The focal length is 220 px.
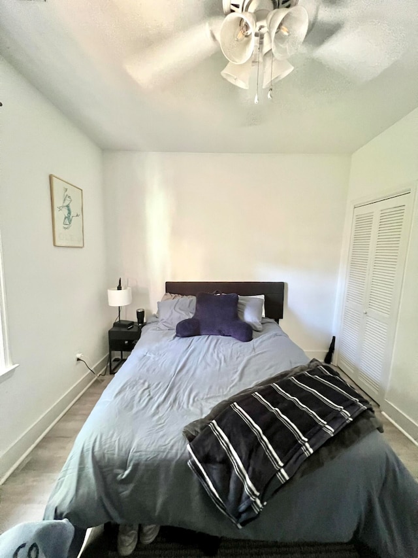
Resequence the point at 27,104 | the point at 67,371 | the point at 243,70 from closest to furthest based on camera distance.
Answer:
the point at 243,70 → the point at 27,104 → the point at 67,371

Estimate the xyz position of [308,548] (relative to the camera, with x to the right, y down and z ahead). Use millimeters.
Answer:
(494, 1333, 1087)

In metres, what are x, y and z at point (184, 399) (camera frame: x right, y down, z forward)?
(-0.14, 0.67, 1.22)

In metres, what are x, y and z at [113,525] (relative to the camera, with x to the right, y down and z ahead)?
(-0.49, 1.27, 1.13)

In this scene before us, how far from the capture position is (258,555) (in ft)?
3.46

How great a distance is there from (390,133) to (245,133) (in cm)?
133

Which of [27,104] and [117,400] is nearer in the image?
[117,400]

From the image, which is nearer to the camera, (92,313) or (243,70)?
(243,70)

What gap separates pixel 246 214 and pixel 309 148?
100 centimetres

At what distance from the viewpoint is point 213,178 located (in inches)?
107

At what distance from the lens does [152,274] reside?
2824 millimetres

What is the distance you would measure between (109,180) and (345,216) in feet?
9.71

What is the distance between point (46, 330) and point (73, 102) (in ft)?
6.02

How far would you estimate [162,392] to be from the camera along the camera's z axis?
50.0 inches

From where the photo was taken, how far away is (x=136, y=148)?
2.56 meters

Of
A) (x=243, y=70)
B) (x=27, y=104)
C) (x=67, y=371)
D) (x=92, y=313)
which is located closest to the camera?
(x=243, y=70)

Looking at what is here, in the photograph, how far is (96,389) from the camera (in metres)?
2.31

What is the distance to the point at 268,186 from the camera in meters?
2.73

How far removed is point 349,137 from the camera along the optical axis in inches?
88.2

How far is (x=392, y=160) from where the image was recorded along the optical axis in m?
2.03

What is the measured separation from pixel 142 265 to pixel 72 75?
180 centimetres

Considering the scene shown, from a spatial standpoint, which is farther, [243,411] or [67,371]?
[67,371]

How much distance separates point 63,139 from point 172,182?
1.13m
